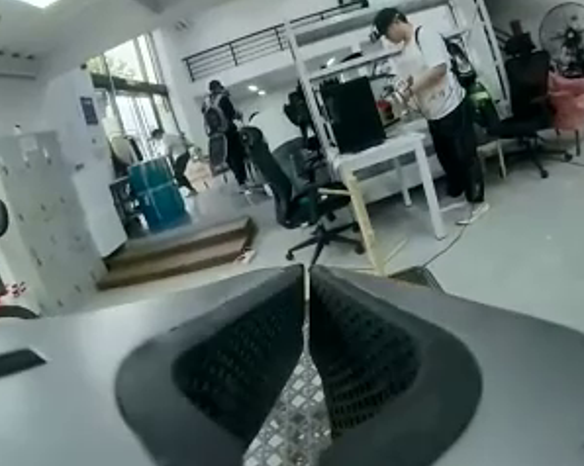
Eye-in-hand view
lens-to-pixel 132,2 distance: 6 ft
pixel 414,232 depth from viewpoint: 7 ft
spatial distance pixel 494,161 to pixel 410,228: 4 ft
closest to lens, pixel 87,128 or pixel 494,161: Pixel 494,161
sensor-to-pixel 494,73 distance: 8 ft
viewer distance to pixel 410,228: 7 ft
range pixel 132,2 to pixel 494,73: 12 ft
